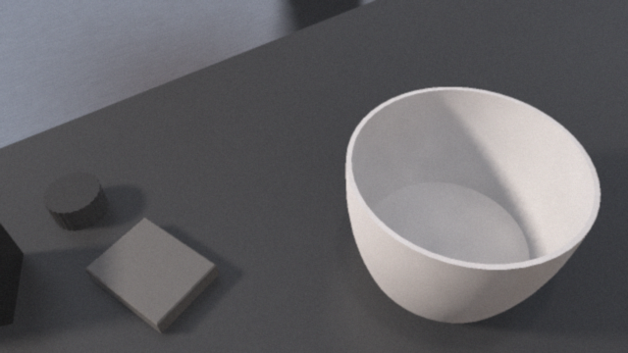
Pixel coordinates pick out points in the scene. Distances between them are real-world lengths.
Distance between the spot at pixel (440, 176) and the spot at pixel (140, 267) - 183 millimeters
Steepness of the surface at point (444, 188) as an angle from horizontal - 0 degrees
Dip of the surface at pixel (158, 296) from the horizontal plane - 0 degrees
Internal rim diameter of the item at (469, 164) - 111 millimeters
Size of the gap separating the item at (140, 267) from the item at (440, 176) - 76 millimeters
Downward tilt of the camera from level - 48 degrees
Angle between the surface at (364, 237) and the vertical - 5 degrees
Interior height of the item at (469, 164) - 65 millimeters
